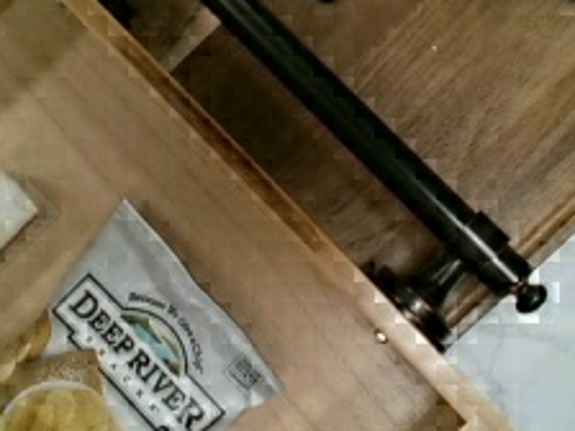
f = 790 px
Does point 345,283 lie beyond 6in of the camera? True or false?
True

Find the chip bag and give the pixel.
103,386

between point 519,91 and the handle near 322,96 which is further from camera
Point 519,91

